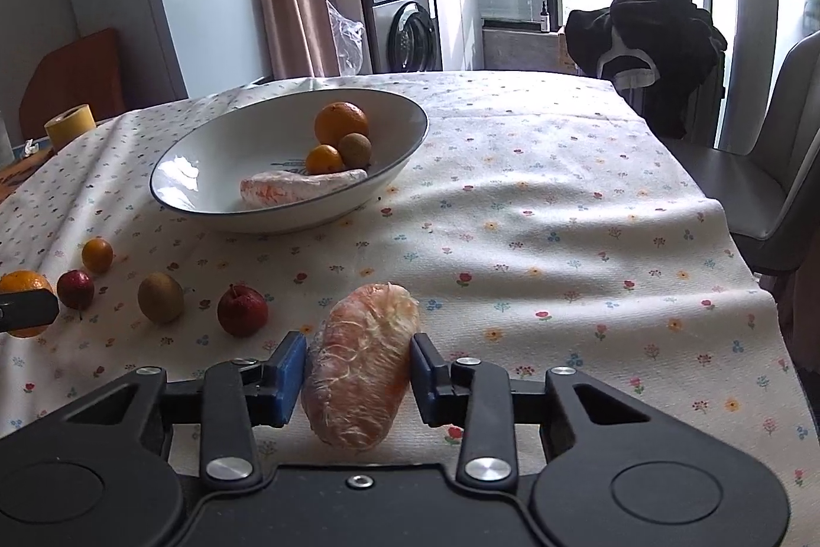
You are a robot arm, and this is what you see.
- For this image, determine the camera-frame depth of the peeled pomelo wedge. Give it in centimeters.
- 12.2 centimetres.
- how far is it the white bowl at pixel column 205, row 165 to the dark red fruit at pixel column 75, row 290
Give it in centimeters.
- 15.6 centimetres.
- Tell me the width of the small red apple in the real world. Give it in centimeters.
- 2.6 centimetres.
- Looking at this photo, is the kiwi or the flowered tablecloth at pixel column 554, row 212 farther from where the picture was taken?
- The flowered tablecloth.
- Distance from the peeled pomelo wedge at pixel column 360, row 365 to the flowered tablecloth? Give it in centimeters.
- 18.7 centimetres.
